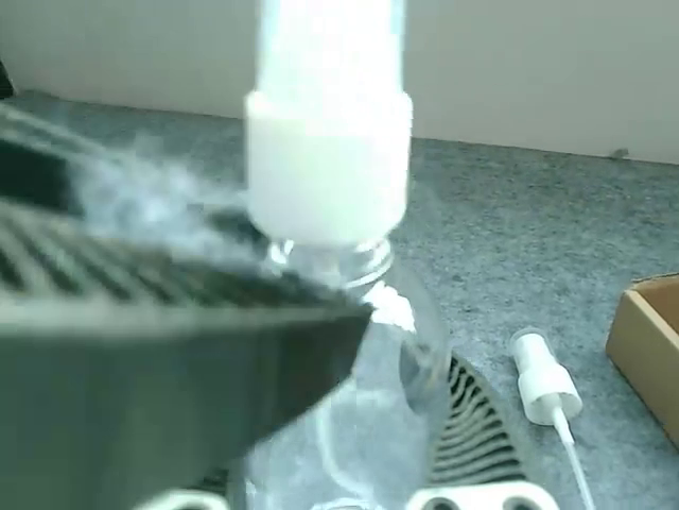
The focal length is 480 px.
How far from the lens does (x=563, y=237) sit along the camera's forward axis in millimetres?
315

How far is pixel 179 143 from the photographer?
0.481 m

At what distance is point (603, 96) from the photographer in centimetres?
37.4

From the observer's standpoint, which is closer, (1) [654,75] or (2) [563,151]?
(1) [654,75]

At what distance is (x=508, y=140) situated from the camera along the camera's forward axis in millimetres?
424

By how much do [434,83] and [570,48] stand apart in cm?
10.9

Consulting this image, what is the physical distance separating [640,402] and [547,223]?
14.3cm

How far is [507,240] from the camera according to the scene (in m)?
0.316

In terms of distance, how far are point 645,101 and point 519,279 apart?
197mm

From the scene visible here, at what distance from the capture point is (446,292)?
0.281 m

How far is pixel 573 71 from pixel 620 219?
128 millimetres

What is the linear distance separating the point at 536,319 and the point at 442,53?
9.90 inches

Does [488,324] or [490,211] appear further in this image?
[490,211]

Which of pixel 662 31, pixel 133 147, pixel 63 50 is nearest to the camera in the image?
pixel 662 31

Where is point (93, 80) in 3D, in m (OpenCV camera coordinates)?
(-0.315, -0.213, 0.585)

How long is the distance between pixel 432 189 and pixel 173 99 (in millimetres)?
345

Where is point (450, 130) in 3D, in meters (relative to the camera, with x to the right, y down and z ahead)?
(0.090, -0.115, 0.439)

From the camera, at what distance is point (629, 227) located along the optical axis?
31.7 centimetres

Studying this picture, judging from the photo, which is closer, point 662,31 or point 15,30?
point 662,31

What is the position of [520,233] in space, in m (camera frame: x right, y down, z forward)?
(0.113, -0.015, 0.322)

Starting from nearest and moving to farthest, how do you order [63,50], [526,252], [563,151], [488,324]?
[488,324], [526,252], [563,151], [63,50]

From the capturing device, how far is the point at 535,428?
208 mm

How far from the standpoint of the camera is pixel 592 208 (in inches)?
13.33
